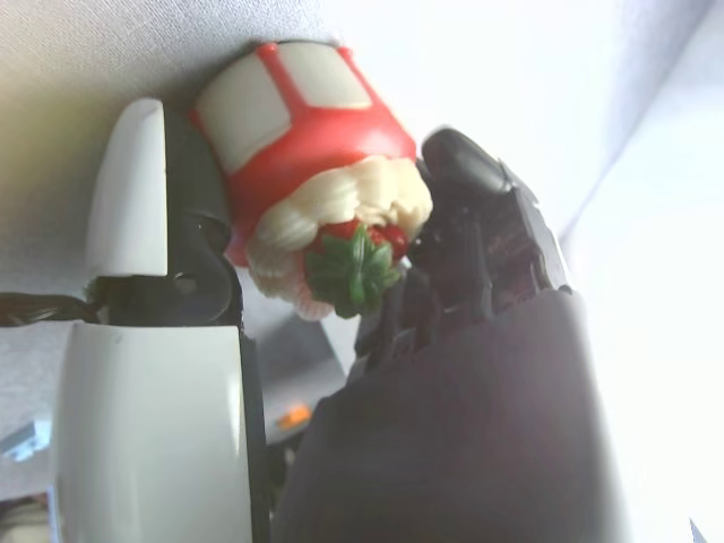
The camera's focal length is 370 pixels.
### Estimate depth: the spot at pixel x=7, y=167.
The depth is 3.6 inches.

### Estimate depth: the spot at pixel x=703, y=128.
The depth is 8.3 inches.

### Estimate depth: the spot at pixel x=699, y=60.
The depth is 7.7 inches.

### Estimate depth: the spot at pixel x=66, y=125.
The depth is 3.5 inches.

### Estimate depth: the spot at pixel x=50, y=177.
The depth is 3.9 inches.

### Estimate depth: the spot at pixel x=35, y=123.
The depth is 3.4 inches.

